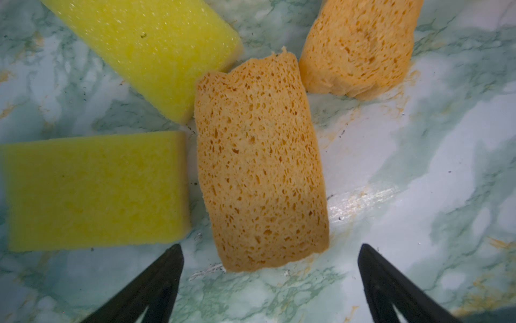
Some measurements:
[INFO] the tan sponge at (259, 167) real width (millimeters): 69
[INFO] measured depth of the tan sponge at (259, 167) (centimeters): 10
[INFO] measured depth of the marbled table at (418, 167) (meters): 0.13
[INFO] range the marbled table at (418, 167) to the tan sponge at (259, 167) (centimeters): 12
